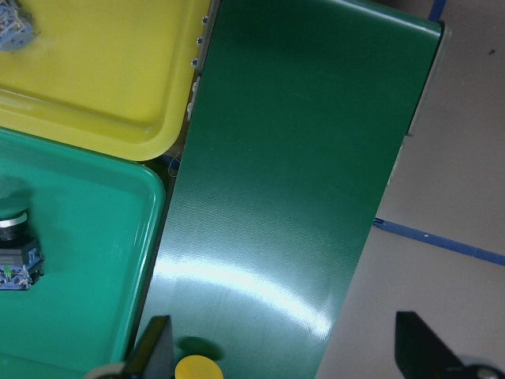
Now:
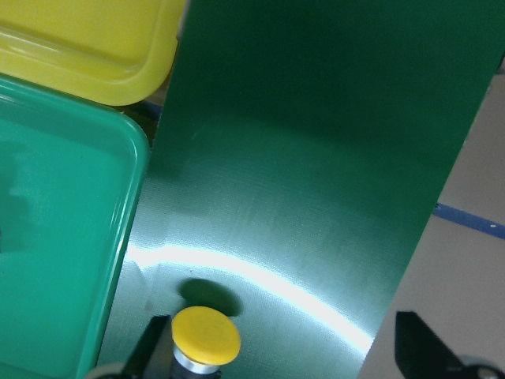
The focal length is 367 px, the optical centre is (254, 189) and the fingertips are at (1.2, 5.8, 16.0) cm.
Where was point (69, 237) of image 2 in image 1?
[100, 258]
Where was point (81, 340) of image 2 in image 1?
[110, 342]
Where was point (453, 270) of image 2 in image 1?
[398, 271]
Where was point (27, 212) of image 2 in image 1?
[66, 241]
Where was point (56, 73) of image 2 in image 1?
[87, 136]
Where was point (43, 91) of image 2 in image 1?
[79, 151]
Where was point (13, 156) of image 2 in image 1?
[55, 198]
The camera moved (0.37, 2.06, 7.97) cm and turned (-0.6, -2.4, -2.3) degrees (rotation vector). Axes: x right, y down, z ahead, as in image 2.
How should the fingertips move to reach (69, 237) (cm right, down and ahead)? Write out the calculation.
Match in image 1: (100, 258)
Lens distortion: small
Without the rotation = (100, 258) rotated by (0.6, 2.4, 2.3) degrees = (116, 247)
Disparity in x = 116 - 69 = 47 px
Pixels from centre = 116 - 254 = -138 px
Depth = (focal length × move right - pixels from centre × move ahead) / disparity = (367 × 0.37 - (-138) × 7.97) / 47 = (135.79 - (-1099.86)) / 47 = 1235.65 / 47 = 26.3 cm
Right of the camera = (x - centre x) × depth / focal length = (69 - 254) × 26.3 / 367 = -13.3 cm
Down from the camera = (y - centre y) × depth / focal length = (237 - 189) × 26.3 / 367 = 3.4 cm
Offset = (right, down, depth) - fingertips = (-13.3, 3.4, 26.3) - (1.2, 5.8, 16.0) = (-14.5, -2.4, 10.3) cm
Between the fingers? no
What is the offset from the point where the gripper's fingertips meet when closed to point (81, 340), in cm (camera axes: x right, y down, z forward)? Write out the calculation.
Match in image 1: (110, 342)
Lens distortion: small
Without the rotation = (110, 342) rotated by (0.6, 2.4, 2.3) degrees = (122, 330)
Disparity in x = 122 - 81 = 41 px
Pixels from centre = 122 - 254 = -132 px
Depth = (focal length × move right - pixels from centre × move ahead) / disparity = (367 × 0.37 - (-132) × 7.97) / 41 = (135.79 - (-1052.04)) / 41 = 1187.83 / 41 = 29.0 cm
Right of the camera = (x - centre x) × depth / focal length = (81 - 254) × 29.0 / 367 = -13.7 cm
Down from the camera = (y - centre y) × depth / focal length = (340 - 189) × 29.0 / 367 = 11.9 cm
Offset = (right, down, depth) - fingertips = (-13.7, 11.9, 29.0) - (1.2, 5.8, 16.0) = (-14.9, 6.1, 13.0) cm
Between the fingers? no
